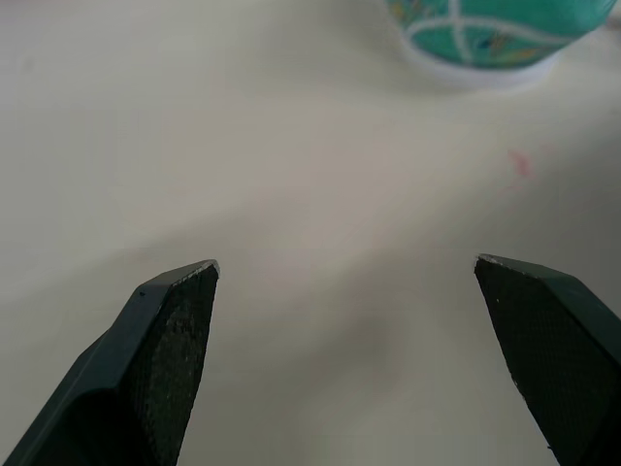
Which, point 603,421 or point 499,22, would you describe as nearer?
point 603,421

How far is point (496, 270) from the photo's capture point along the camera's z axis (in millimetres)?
93

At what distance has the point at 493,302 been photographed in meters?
0.094

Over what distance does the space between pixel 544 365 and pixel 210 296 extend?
2.96 inches

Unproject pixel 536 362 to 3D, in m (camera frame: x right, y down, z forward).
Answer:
(0.044, 0.026, 0.076)

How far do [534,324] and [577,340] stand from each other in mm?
13

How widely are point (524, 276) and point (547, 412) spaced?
2.6cm

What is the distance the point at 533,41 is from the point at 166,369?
0.828 feet

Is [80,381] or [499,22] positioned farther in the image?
[499,22]

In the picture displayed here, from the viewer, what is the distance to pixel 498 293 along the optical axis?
0.301 feet

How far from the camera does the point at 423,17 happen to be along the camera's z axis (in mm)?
228

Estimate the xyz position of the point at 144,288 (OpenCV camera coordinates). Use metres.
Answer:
(-0.032, 0.011, 0.073)

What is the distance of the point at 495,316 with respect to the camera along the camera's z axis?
93 millimetres

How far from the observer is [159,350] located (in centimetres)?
6.4

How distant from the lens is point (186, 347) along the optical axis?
0.251ft

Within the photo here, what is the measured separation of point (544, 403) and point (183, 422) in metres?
0.070

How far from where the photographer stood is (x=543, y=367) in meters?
0.073

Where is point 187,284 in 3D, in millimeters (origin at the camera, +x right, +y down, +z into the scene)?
(-26, 11, 80)

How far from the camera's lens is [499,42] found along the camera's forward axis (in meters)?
0.220

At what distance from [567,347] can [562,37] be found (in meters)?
0.225
